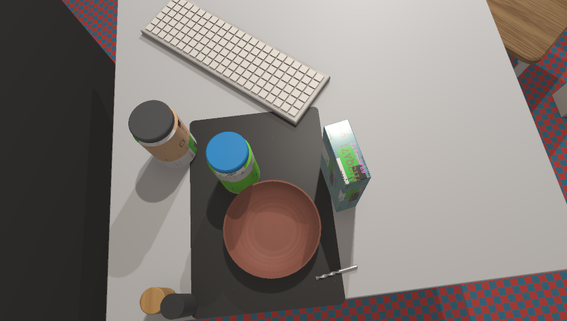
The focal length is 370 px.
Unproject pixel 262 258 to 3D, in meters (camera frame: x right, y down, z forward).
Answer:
(-0.038, 0.177, 0.673)

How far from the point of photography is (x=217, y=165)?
23.66 inches

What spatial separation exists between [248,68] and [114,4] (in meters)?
1.55

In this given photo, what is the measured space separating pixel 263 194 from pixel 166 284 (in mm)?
241

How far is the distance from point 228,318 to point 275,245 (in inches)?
34.09

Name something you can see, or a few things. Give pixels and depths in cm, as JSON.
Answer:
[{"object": "keyboard", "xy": [237, 58], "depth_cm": 81.2}, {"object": "jar", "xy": [162, 134], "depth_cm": 62.0}, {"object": "cylinder", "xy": [178, 305], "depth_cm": 58.8}]

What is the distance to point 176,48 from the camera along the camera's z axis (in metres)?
0.83

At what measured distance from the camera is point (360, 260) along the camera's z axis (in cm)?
66.9

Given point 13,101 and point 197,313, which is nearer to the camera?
point 197,313

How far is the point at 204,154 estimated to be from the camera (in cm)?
75.8

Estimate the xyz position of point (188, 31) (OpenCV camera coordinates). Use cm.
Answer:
(-21.6, -29.2, 84.6)

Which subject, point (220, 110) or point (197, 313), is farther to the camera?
point (220, 110)

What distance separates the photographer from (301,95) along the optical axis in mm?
771

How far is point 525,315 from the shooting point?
4.401 feet

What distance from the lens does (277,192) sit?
702 mm

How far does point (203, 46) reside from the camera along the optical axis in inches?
32.61

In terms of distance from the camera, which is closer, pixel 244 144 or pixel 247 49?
pixel 244 144

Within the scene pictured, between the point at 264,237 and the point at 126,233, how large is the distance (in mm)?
268
